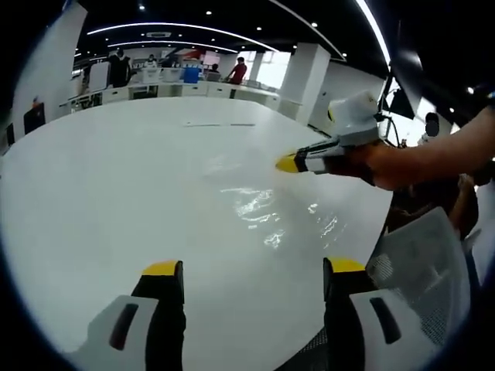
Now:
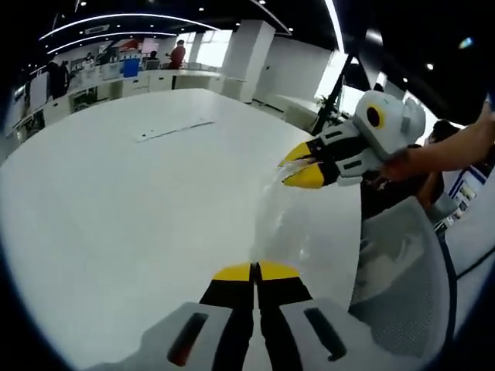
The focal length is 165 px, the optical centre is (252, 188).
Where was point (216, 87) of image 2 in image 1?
[273, 105]
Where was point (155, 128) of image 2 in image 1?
[200, 120]
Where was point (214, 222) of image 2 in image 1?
[221, 187]
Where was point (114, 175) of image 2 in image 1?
[155, 142]
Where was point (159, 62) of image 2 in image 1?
[220, 76]
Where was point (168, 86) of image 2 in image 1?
[226, 96]
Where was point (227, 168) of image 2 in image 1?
[253, 157]
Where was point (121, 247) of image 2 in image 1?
[137, 183]
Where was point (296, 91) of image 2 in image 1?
hidden
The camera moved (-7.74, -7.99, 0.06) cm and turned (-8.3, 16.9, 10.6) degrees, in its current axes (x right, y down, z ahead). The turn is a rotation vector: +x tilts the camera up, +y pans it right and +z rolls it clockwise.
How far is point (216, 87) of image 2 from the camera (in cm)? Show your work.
Match in image 1: (273, 105)
Lens distortion: too large to triangulate
Depth ≈ 265.4 cm
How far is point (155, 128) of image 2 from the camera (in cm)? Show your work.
Match in image 1: (200, 120)
Lens distortion: too large to triangulate
Depth ≈ 42.3 cm
